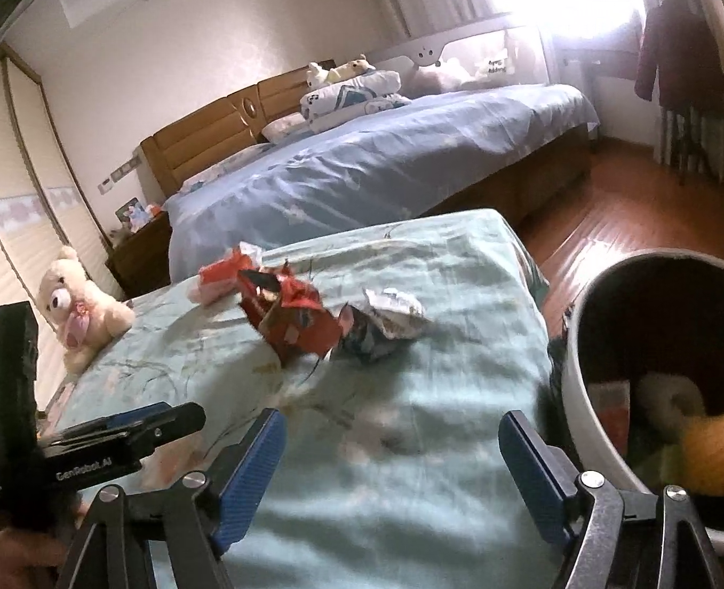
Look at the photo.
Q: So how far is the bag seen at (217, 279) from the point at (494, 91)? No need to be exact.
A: 127cm.
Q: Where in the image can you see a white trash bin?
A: (581, 383)
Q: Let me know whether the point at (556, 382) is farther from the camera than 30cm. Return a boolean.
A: False
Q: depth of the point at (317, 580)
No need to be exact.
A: 11cm.
